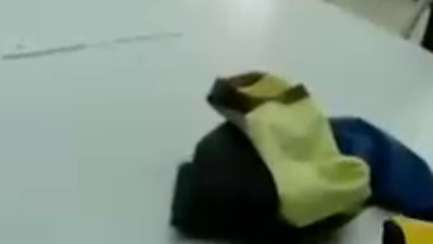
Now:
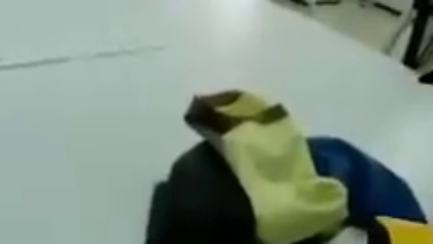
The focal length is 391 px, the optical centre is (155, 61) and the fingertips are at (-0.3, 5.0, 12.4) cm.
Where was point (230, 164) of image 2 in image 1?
[254, 144]
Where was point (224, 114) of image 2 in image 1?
[246, 95]
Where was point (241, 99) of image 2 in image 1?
[263, 80]
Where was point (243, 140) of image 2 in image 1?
[266, 120]
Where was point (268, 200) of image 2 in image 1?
[292, 179]
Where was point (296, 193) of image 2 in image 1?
[319, 172]
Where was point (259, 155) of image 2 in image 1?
[282, 134]
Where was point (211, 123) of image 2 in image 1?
[234, 104]
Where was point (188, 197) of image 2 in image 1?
[211, 176]
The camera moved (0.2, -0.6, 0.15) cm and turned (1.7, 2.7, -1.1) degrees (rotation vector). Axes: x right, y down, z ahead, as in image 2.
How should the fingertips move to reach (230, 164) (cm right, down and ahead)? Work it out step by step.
Match in image 1: (254, 144)
Lens distortion: small
Without the rotation = (254, 144) rotated by (-1.7, -2.7, 1.1) degrees = (234, 157)
Shift in y = 157 − 164 = -7 px, too small to triangulate
Depth ≈ 30.4 cm
Right of the camera ≈ 6.1 cm
Down from the camera ≈ 8.4 cm
Offset = (right, down, depth) − fingertips = (6.1, 8.4, 30.4) − (-0.3, 5.0, 12.4) = (6.4, 3.4, 18.0) cm
Would the fingertips close on that exact spot? no
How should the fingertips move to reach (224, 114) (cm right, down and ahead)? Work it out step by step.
Match in image 1: (246, 95)
Lens distortion: small
Without the rotation = (246, 95) rotated by (-1.7, -2.7, 1.1) degrees = (226, 108)
Shift in y = 108 − 114 = -6 px, too small to triangulate
Depth ≈ 36.0 cm
Right of the camera ≈ 6.5 cm
Down from the camera ≈ 5.0 cm
Offset = (right, down, depth) − fingertips = (6.5, 5.0, 36.0) − (-0.3, 5.0, 12.4) = (6.8, 0.0, 23.6) cm
Would the fingertips close on that exact spot? no
